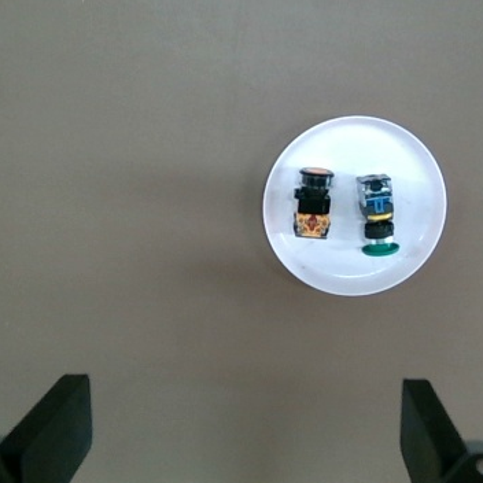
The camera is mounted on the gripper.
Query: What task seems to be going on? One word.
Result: Sorting
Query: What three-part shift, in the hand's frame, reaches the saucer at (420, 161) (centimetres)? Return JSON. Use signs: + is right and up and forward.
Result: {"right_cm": 15.0, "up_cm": 5.4, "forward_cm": 38.0}
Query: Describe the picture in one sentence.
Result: Two small push-button switch-like parts, one black and orange and one with a green cap, lie on a round white plate on a plain grey-brown surface, with dark gripper fingers at the bottom corners.
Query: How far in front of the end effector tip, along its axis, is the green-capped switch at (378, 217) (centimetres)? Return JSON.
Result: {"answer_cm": 35.4}
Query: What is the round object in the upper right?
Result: A white plate
